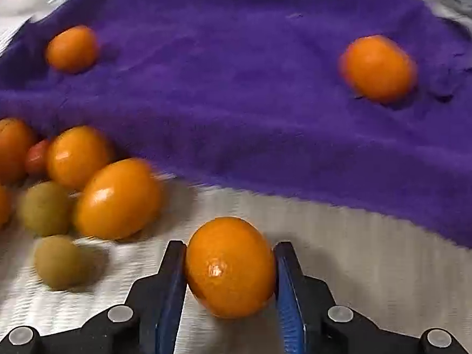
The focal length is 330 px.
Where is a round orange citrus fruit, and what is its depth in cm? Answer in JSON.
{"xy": [230, 267], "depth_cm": 9.9}
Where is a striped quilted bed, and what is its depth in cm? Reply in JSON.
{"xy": [413, 264], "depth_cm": 13.0}
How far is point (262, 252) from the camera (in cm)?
10.5
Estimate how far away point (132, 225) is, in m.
0.137
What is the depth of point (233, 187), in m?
0.163
